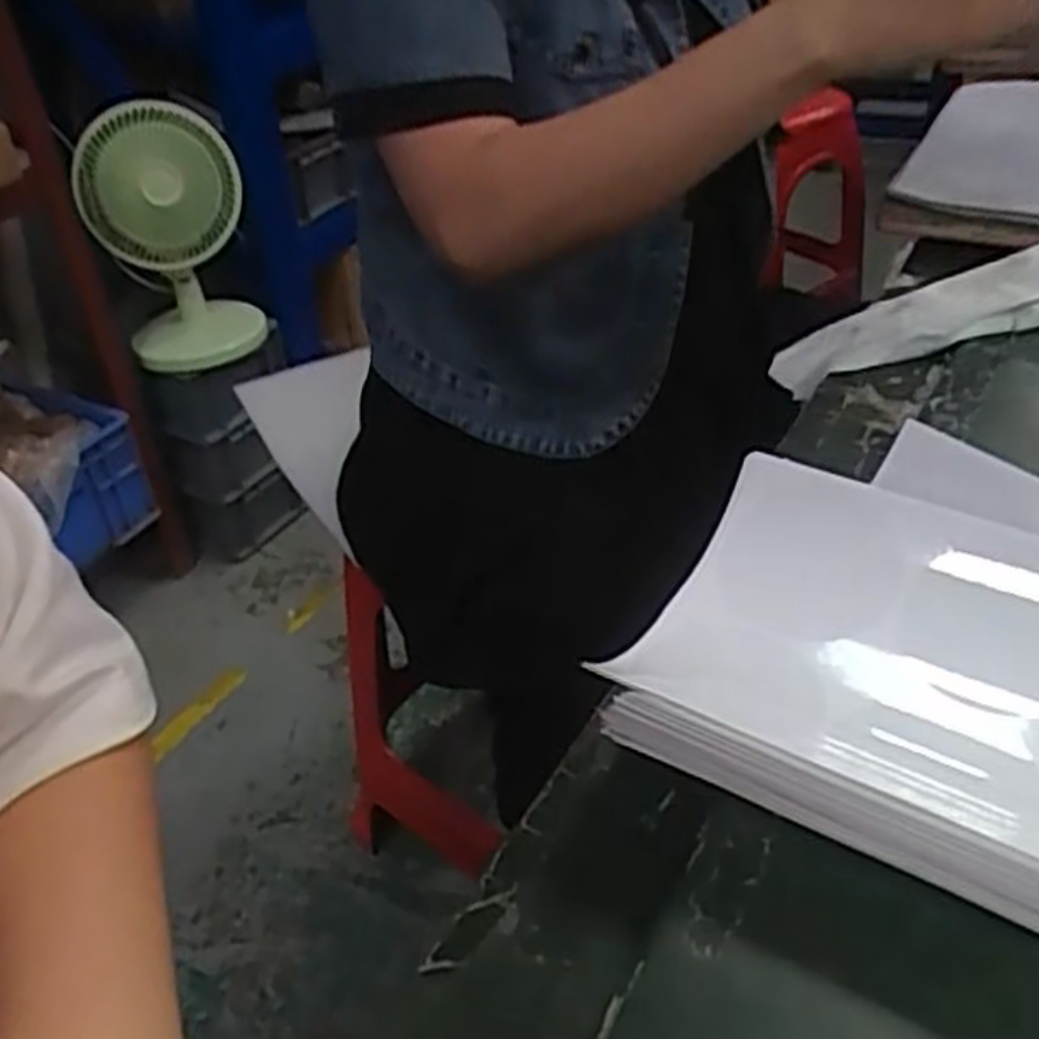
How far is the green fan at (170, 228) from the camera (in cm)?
148.4
